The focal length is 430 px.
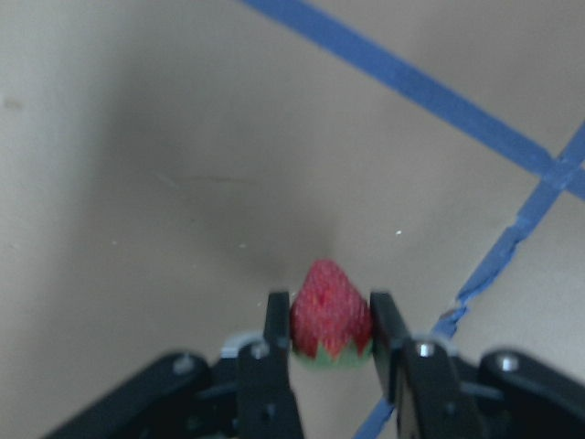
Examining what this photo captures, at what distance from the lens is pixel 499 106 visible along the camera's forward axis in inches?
6.02

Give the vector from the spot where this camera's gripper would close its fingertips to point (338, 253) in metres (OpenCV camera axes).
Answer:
(0.004, -0.024, 0.011)

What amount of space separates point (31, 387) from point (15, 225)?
0.255ft

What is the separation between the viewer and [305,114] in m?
0.154

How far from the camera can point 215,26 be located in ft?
0.476

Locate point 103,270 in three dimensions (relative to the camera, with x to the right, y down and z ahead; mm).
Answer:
(-80, 21, 173)

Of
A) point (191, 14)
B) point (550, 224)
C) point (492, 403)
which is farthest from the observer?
point (550, 224)

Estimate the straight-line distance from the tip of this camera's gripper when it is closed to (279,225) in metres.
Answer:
0.041

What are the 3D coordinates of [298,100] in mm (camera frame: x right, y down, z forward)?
(-1, -42, 153)

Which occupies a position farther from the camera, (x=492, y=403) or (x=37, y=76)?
(x=37, y=76)

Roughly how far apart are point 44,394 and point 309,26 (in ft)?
0.635

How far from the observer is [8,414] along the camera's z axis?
0.196 m

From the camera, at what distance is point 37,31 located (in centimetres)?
14.6

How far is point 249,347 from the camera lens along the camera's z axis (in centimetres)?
11.6

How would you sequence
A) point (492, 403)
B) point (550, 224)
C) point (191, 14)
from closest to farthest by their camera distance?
point (492, 403) < point (191, 14) < point (550, 224)

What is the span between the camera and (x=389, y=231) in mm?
168

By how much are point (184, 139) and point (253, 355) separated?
0.085 metres

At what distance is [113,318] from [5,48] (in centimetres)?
10.9

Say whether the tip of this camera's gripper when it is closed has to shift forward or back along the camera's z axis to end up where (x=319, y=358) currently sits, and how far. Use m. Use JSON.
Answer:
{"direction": "back", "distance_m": 0.023}

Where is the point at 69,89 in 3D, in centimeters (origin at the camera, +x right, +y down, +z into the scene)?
(-8.2, -4.6, 15.2)

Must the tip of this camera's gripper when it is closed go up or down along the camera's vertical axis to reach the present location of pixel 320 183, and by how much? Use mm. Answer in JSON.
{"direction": "up", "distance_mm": 52}

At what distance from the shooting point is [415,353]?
0.111 meters

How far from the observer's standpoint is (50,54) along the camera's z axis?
0.148 metres

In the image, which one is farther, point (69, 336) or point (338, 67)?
point (69, 336)

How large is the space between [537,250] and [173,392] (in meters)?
0.145

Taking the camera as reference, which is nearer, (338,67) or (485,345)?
(338,67)
